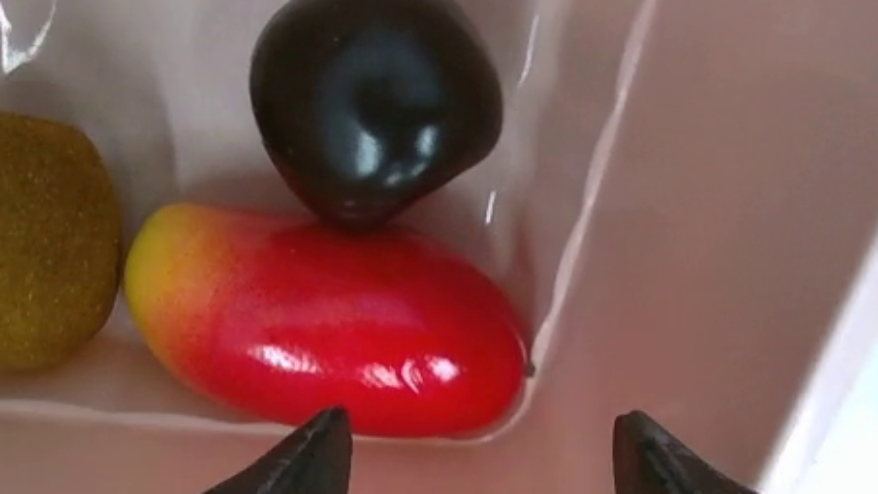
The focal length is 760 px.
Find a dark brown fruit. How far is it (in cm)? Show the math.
Location: (6, 229)
Edges: (6, 113), (6, 370)
Span in the image = 370 - 113 = 257 px
Physical span ≈ 6.6 cm
Distance from the camera = focal length × physical span / span in the image = 760 × 6.6 / 257 = 19.5 cm
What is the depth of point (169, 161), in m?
0.23
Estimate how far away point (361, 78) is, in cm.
17.9
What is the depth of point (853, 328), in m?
0.12
